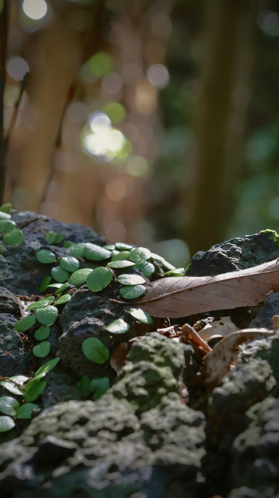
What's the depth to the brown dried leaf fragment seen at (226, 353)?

30.2 cm

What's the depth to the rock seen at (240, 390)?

26.1 cm

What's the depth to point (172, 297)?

35.1 cm

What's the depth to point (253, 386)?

26.2 cm

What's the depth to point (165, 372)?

28.2 cm

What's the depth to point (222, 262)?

37.4 cm

